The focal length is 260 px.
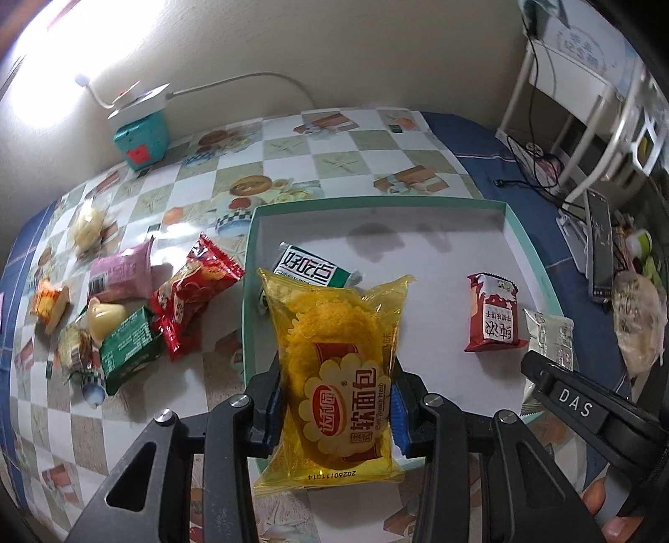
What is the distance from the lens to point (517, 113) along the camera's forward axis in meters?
0.382

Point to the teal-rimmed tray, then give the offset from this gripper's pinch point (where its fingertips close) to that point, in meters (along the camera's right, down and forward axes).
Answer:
(528, 247), offset (0.222, -0.080, 0.098)

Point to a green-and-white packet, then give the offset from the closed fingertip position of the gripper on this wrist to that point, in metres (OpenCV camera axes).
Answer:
(312,270), offset (-0.016, -0.048, 0.068)

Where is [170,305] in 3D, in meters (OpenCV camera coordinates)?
(-0.130, 0.014, 0.175)

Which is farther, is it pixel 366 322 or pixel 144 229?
pixel 144 229

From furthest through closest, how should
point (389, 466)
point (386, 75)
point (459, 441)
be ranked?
point (386, 75)
point (389, 466)
point (459, 441)

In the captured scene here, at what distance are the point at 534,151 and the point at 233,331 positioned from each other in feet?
2.402

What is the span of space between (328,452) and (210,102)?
0.501m

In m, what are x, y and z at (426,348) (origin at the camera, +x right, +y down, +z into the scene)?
(0.077, 0.051, 0.199)

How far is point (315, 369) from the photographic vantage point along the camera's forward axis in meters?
0.090

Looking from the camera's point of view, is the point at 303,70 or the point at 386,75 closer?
the point at 303,70

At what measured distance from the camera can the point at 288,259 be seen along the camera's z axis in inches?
7.99

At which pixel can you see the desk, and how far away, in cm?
(356, 159), 31.5 cm

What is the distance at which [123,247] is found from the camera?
0.794 feet

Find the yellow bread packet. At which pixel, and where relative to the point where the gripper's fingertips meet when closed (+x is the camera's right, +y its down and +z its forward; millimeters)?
(335, 368), offset (1, -5, -41)

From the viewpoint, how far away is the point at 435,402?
7.7 cm

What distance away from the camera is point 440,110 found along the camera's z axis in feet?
1.392

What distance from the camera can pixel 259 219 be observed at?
22.9cm

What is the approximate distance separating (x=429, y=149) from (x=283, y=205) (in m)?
0.262

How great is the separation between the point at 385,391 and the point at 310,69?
1.554 ft

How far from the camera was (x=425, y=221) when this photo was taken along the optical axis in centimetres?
26.2

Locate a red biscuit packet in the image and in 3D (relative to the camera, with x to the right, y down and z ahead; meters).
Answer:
(492,311), at (0.135, 0.021, 0.187)
